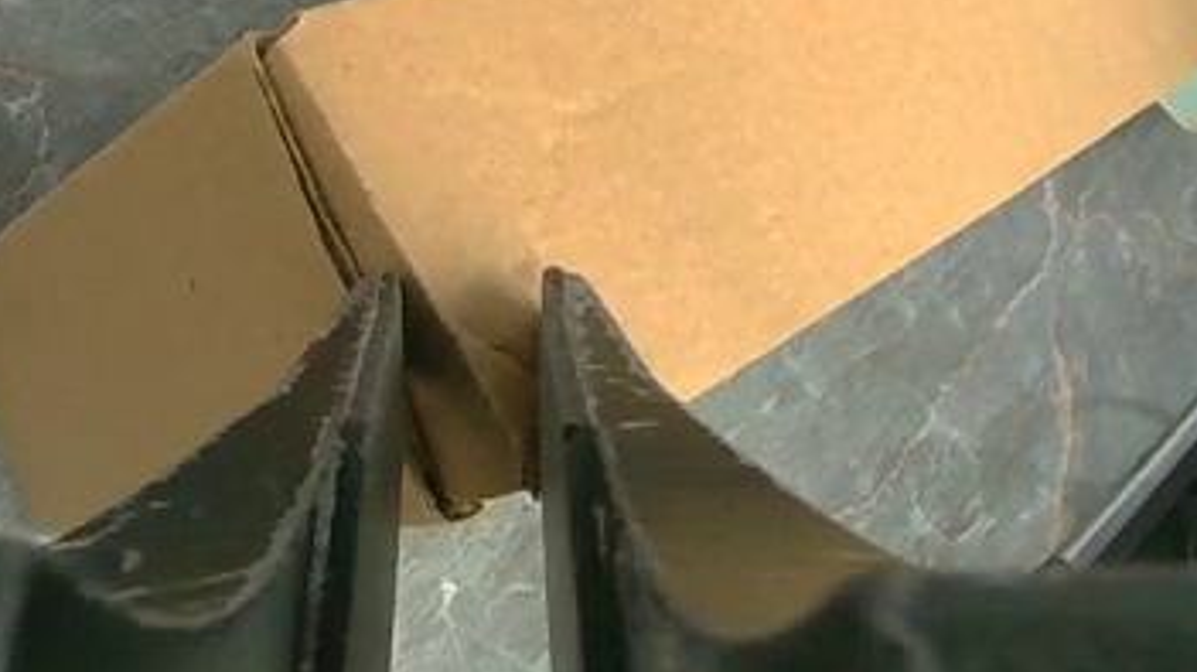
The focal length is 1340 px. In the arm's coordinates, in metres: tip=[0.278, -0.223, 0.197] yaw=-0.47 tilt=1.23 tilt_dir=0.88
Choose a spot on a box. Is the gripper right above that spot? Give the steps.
Box: pixel (721, 104)
Spot straight below the gripper: (446, 314)
Offset right in the picture ≈ 0.045 m
Offset up in the picture ≈ 0.034 m
Picture right, in the arm's axes = (cos(yaw), sin(yaw)) = (cos(-0.47), sin(-0.47)) = (0.892, -0.453)
Picture up, in the arm's axes = (-sin(yaw), cos(yaw)) = (0.453, 0.892)
Move = offset right * picture right + offset up * picture up = 0.045 * (0.892, -0.453) + 0.034 * (0.453, 0.892) = (0.056, 0.010) m
Target = tip + move = (0.278, -0.223) + (0.056, 0.010) = (0.334, -0.213) m
Length of the move = sqrt(0.056^2 + 0.010^2) = 0.057 m
Lined up (within 0.02 m)? 0.057 >= 0.02, so no
